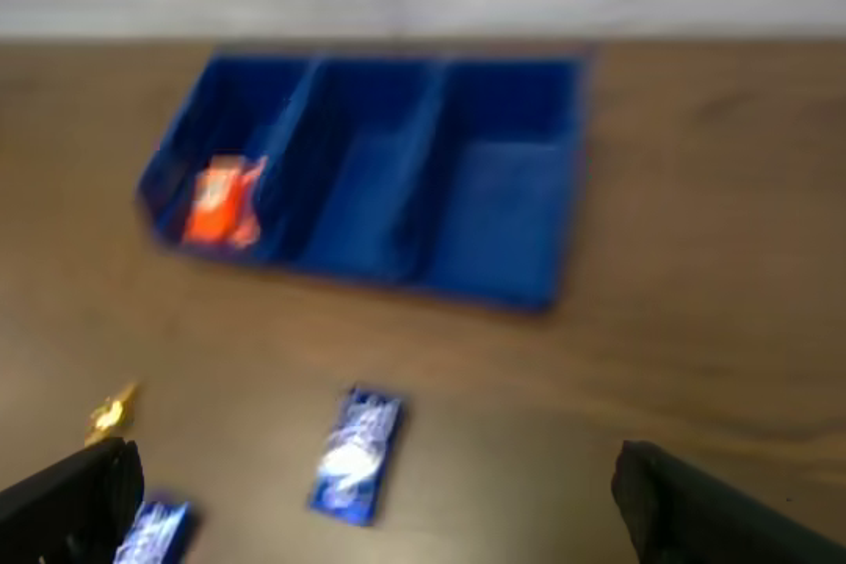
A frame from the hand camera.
How long does the blue packet at 359,455 measure from end to end? Answer: About 7.8 cm.
Find the true width of the blue packet at 359,455. Answer: Looks like 4.0 cm.
I need to know which of the orange candies at 223,207 and the blue packet at 359,455 is farther from the camera. Answer: The orange candies, I'd say.
What's the camera depth reading for the tray at 513,235? Answer: 37.7 cm, roughly.
